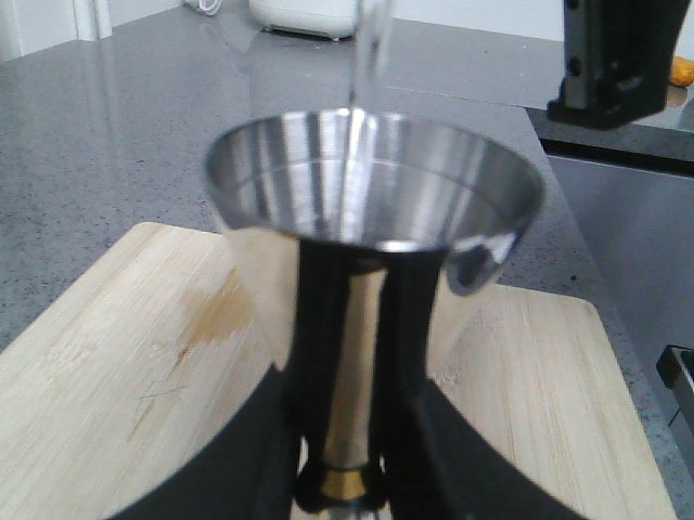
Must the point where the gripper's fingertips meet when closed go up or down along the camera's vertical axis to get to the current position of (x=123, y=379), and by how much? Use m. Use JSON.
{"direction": "down", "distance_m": 0.026}

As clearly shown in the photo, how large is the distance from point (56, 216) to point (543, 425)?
0.321 metres

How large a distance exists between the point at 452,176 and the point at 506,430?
0.166 metres

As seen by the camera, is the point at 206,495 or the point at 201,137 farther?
the point at 201,137

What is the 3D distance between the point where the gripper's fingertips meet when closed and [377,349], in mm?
52

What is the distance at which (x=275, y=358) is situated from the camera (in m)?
0.083

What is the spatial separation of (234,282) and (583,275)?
0.781ft

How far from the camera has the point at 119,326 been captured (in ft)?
0.829

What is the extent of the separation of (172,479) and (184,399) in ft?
0.531

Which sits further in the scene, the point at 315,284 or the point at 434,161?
the point at 434,161

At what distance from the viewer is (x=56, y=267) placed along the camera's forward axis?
1.031 ft

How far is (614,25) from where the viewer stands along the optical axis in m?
0.120

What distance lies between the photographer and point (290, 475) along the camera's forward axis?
86 millimetres

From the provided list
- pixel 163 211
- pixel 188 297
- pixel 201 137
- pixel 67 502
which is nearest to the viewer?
pixel 67 502

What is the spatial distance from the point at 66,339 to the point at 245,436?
197 millimetres

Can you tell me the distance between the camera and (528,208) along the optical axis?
0.245 ft

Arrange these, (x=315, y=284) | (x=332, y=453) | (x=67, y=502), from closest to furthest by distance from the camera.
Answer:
(x=315, y=284), (x=332, y=453), (x=67, y=502)

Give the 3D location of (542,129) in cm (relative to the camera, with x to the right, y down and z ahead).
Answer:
(26.5, -14.8, 73.1)

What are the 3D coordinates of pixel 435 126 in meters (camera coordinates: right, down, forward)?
(0.015, -0.020, 0.093)

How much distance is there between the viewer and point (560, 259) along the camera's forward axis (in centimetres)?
38.6

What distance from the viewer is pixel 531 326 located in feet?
0.936

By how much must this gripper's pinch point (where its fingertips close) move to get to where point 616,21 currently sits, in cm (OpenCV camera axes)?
(6.0, -8.1, 0.3)

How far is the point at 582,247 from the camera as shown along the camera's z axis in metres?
0.406

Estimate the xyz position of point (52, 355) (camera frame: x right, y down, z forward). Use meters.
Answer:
(-0.127, 0.051, 0.232)

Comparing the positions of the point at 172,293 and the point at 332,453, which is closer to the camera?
the point at 332,453

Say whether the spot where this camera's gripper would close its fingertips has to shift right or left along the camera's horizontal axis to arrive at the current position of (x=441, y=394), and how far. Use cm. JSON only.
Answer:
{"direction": "right", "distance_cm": 1.7}

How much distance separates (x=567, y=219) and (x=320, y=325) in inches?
16.65
